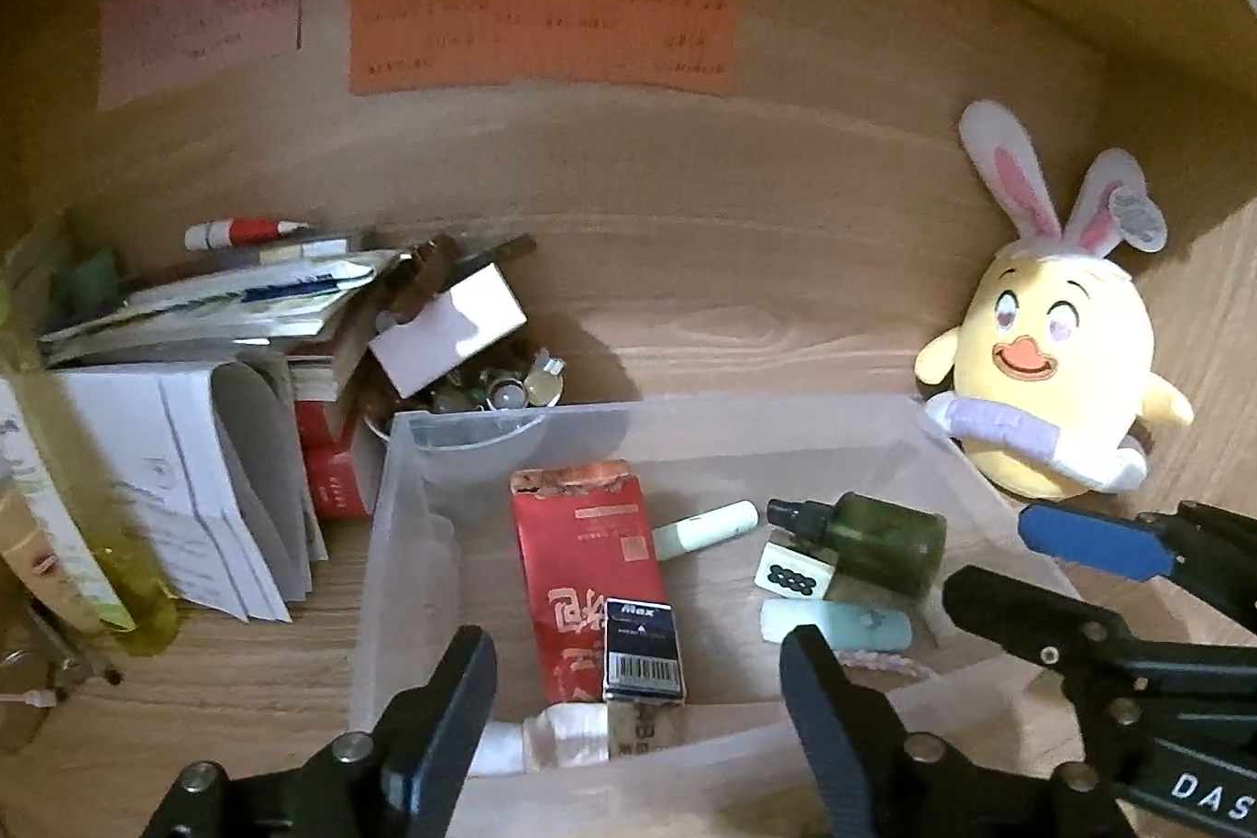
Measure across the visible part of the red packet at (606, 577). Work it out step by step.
Physical size ≈ 5.4 cm
Edges: (527, 591), (658, 569)
Apparent size = √((658 − 527)² + (591 − 569)²) = 133 px
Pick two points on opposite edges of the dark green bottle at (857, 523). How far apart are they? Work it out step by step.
Physical size ≈ 3.8 cm
Edges: (840, 572), (867, 496)
Apparent size = √((867 − 840)² + (572 − 496)²) = 81 px
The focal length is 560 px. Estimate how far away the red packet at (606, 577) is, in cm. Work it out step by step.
Depth = focal length × physical size / apparent size = 560 × 5.4 / 133 = 22.7 cm
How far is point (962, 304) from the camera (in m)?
0.38
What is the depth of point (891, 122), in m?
0.28
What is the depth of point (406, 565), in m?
0.20
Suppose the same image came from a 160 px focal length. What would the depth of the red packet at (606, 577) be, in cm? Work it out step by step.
Depth = focal length × physical size / apparent size = 160 × 5.4 / 133 = 6.5 cm
